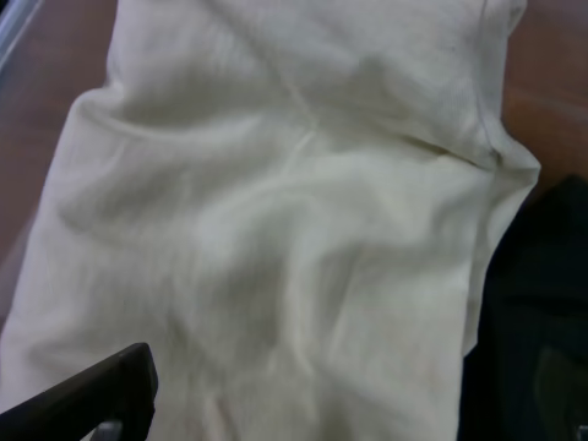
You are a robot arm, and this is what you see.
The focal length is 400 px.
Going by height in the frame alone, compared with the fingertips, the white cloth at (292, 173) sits higher.
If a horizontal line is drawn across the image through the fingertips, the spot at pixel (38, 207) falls above it.
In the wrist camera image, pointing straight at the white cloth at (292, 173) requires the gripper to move up.
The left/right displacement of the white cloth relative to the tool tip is 2.9 cm left.
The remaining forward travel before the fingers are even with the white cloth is 10.0 cm.
